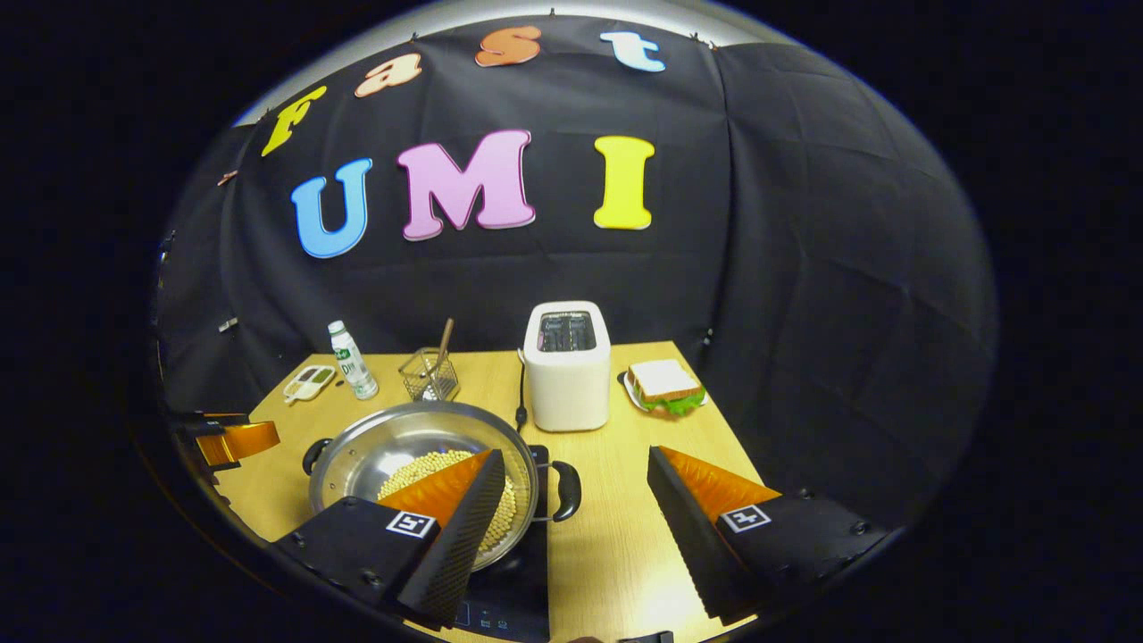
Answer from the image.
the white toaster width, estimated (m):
0.114
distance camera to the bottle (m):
0.499
